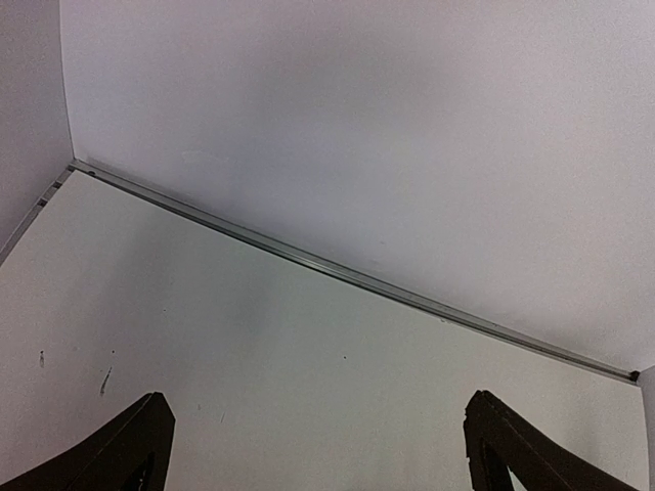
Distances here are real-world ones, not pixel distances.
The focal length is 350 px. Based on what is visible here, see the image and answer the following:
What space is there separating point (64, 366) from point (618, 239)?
22.21 inches

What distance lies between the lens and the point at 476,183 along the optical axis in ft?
0.944

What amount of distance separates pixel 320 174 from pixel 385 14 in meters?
0.155

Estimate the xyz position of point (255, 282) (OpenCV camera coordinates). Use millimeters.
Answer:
(-62, 42, 342)

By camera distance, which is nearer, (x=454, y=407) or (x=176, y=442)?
(x=176, y=442)

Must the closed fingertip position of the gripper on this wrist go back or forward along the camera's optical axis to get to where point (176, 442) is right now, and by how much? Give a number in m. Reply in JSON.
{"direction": "forward", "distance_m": 0.139}

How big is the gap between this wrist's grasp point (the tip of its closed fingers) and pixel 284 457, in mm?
211

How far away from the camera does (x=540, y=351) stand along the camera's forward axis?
1.499ft

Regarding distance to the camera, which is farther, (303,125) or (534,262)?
(534,262)

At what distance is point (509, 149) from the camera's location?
10.02 inches

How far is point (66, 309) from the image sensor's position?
0.828 ft

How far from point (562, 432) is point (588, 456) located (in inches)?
3.61

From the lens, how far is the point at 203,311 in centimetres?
30.5

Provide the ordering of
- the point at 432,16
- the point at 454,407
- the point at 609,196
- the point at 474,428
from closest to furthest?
the point at 474,428 → the point at 432,16 → the point at 609,196 → the point at 454,407

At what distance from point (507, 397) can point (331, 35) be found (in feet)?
1.454

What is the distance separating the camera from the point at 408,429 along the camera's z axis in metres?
0.308

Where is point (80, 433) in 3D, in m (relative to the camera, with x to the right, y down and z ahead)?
(-0.189, 0.153, 0.203)

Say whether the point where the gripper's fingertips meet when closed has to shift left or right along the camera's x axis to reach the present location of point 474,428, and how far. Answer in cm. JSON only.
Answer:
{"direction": "right", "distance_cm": 4.7}

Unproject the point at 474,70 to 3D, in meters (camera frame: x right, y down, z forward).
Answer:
(0.112, -0.122, 0.213)

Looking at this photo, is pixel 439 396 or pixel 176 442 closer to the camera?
pixel 176 442

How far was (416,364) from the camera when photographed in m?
0.354

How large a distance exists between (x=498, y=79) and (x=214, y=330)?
1.027ft

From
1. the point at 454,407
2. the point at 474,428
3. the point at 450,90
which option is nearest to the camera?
the point at 474,428

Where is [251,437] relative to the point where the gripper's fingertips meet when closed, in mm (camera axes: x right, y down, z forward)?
(-56, 112, 164)

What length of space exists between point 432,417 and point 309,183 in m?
0.273

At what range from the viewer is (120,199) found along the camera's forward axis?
1.094ft

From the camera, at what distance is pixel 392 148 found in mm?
281
